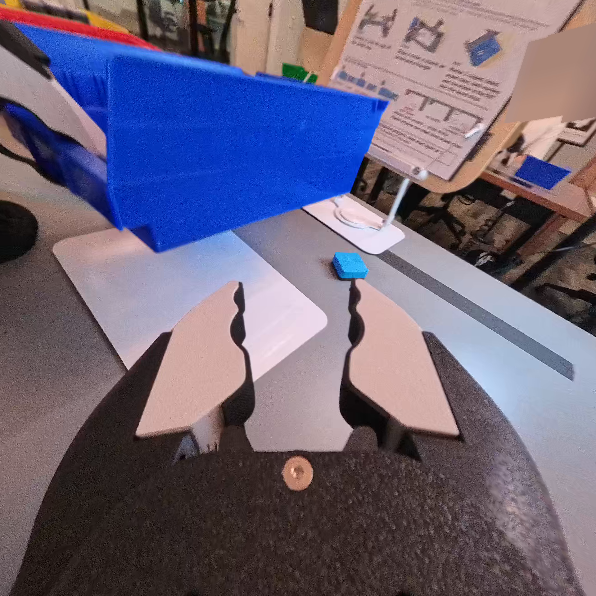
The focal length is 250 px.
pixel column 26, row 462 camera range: 7.4 in
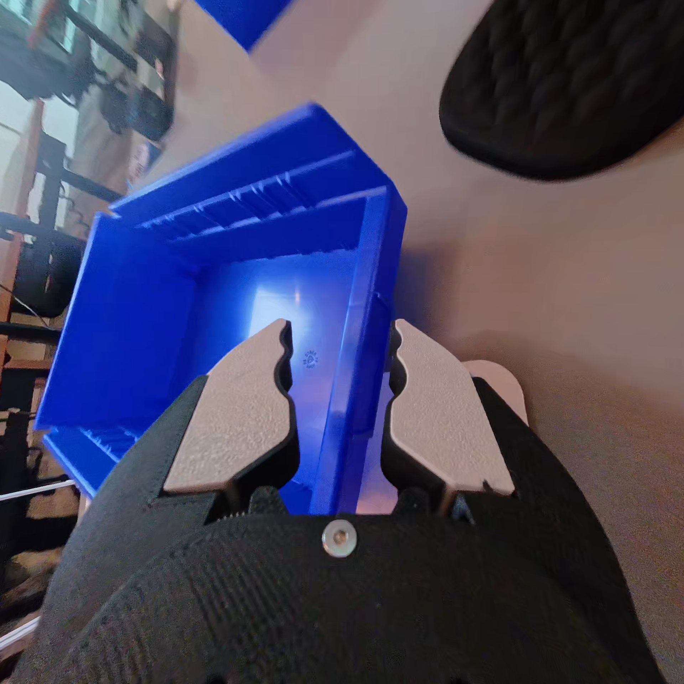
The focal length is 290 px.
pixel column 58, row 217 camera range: 58.9 in
